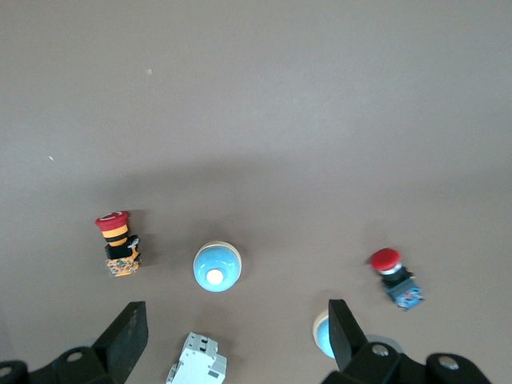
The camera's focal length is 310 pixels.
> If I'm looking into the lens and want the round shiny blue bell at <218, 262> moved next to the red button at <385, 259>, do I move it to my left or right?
Left
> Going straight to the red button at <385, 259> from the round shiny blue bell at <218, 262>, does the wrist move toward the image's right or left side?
Right
